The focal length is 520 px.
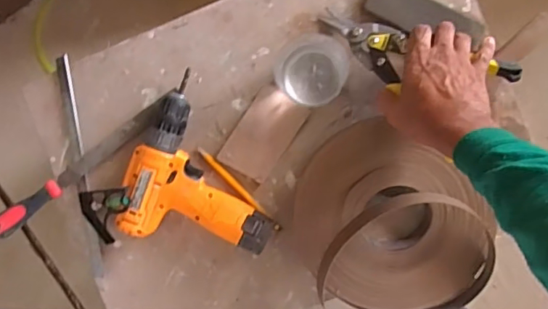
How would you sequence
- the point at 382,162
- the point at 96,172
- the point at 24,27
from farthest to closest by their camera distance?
the point at 24,27 > the point at 96,172 > the point at 382,162

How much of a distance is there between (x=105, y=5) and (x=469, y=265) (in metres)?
0.946

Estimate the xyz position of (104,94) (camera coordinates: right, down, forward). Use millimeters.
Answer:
(-228, -80, 688)

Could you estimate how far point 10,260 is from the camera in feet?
4.204

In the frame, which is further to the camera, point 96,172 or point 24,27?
point 24,27

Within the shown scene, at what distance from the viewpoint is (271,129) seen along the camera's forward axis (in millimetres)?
677

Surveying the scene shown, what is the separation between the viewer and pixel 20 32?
3.927ft

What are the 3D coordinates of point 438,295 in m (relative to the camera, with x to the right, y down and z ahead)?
(0.207, 0.177, 0.665)

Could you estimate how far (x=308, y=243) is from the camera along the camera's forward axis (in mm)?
648

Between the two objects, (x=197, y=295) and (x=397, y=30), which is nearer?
(x=397, y=30)

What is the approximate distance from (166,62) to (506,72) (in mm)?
421

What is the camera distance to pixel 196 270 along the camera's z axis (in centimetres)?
70.5

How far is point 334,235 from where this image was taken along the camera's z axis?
0.643m

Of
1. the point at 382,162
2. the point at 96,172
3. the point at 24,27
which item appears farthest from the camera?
the point at 24,27

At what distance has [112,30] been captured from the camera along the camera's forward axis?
118.6 cm

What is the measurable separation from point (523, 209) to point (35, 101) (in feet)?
1.954

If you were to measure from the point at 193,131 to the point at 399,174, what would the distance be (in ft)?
0.886

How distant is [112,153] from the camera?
26.89 inches

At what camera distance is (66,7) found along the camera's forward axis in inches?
46.21

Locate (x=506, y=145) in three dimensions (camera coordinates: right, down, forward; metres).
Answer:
(0.198, -0.008, 0.447)

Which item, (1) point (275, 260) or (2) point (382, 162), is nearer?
(2) point (382, 162)

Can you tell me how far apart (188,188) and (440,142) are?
31.1cm

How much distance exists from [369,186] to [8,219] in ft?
1.517
